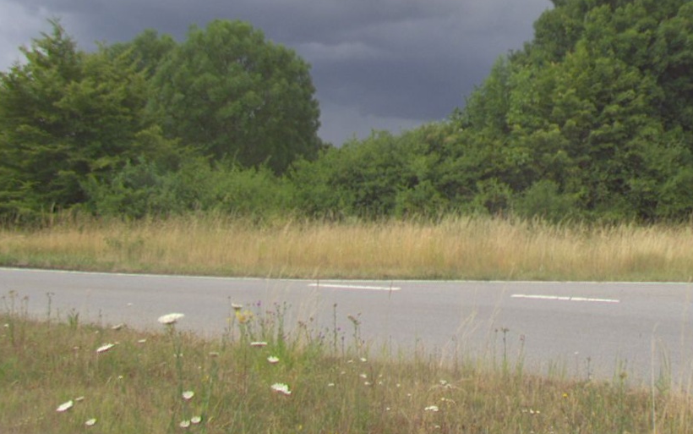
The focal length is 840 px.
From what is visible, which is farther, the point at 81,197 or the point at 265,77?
the point at 265,77

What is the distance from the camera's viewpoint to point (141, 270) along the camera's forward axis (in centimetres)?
1589

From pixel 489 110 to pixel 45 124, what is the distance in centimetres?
1456

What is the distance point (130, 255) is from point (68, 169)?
919 cm

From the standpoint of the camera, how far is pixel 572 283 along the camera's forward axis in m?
13.4

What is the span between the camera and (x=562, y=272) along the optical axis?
51.5ft

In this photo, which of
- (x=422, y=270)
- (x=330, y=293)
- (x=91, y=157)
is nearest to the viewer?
(x=330, y=293)

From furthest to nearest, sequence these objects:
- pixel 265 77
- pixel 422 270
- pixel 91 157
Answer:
pixel 265 77, pixel 91 157, pixel 422 270

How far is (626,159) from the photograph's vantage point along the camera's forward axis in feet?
85.8

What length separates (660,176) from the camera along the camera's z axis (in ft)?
84.4

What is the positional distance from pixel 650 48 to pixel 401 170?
9.93 meters

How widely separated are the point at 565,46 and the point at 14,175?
20.3m

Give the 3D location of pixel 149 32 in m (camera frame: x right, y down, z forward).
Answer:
(-9.18, -8.40, 39.89)

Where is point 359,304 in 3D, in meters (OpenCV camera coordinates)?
(0.18, 1.05, 10.58)

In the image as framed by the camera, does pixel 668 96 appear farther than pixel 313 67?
No

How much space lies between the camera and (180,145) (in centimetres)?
3236

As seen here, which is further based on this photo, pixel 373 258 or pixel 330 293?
pixel 373 258

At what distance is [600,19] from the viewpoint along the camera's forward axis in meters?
28.4

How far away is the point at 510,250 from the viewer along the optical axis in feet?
52.6

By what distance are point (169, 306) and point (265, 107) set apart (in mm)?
24076

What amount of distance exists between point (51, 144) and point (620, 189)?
58.4 feet

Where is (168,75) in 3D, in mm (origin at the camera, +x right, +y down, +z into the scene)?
(-6841, -5343, 33088)

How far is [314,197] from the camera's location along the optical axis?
2676 centimetres
